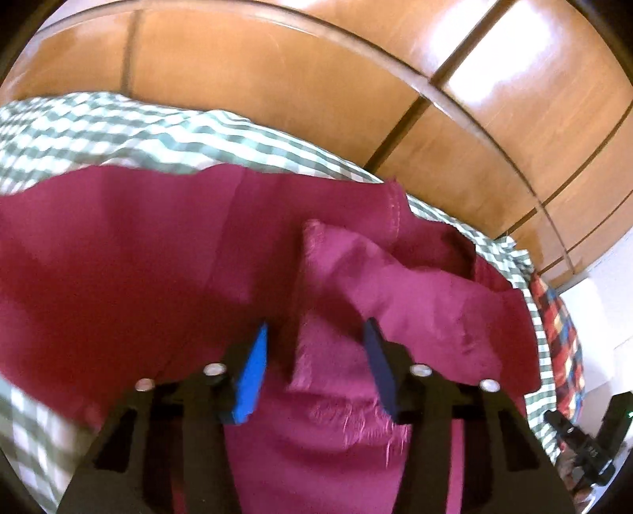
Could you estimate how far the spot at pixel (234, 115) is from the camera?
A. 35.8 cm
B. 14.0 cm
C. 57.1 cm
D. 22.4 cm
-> D. 22.4 cm
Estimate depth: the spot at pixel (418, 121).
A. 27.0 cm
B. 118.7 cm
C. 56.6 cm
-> A. 27.0 cm
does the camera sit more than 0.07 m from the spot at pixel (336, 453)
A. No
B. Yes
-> B. Yes
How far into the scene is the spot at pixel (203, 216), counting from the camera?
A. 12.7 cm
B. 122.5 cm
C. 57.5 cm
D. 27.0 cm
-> A. 12.7 cm
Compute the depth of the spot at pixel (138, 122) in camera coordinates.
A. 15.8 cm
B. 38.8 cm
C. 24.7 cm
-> A. 15.8 cm
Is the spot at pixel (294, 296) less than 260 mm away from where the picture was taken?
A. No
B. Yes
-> B. Yes
